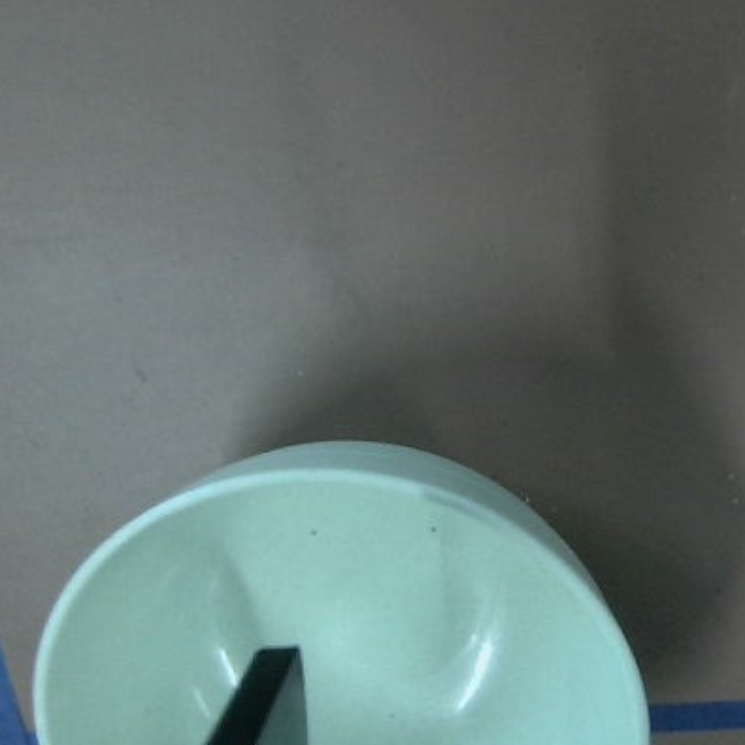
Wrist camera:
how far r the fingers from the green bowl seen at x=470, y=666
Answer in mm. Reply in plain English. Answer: Measured from the fingertips, the green bowl is 84 mm away.
